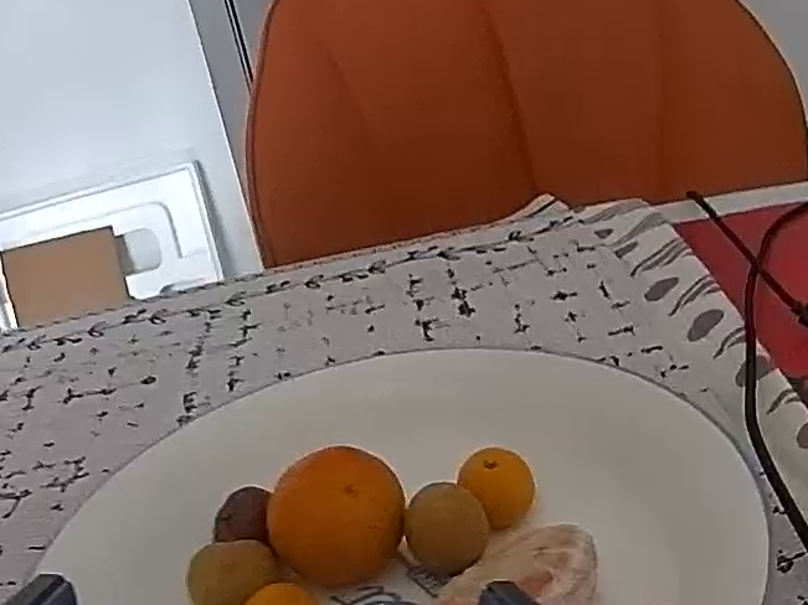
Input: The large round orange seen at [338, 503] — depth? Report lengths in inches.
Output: Approx. 10.3 inches
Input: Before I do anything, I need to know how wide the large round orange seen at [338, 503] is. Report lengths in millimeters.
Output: Approx. 40 millimeters
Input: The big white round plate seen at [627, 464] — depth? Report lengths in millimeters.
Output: Approx. 263 millimeters
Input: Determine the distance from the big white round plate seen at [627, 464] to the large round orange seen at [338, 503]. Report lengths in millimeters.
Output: Approx. 88 millimeters
